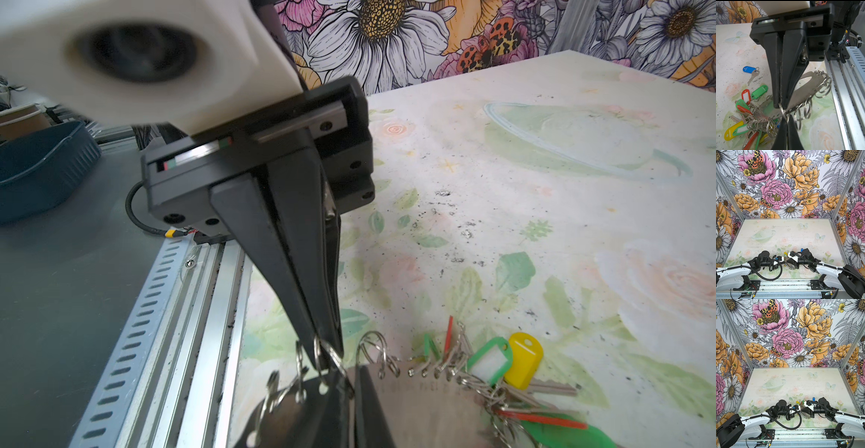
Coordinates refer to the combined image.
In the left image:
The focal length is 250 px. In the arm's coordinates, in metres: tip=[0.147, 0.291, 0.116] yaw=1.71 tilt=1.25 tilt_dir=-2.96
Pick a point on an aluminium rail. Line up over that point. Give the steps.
Aluminium rail: at (194, 310)
Where the gripper would land: (372, 435)
Error right in the image ≈ -0.179 m
Error up in the image ≈ 0.106 m
Image right, in the arm's axes = (cos(yaw), sin(yaw)) = (cos(1.71), sin(1.71)) = (-0.139, 0.990)
Image up, in the arm's axes = (-sin(yaw), cos(yaw)) = (-0.990, -0.139)
Move = error right × image right + error up × image up = -0.179 × (-0.139, 0.990) + 0.106 × (-0.990, -0.139) = (-0.080, -0.192) m
Goal = tip + move = (0.147, 0.291) + (-0.080, -0.192) = (0.067, 0.099) m
Distance to move = √((-0.080)² + (-0.192)²) = 0.208 m
Lined up before the move (within 0.02 m)? 0.208 ≥ 0.02, so no
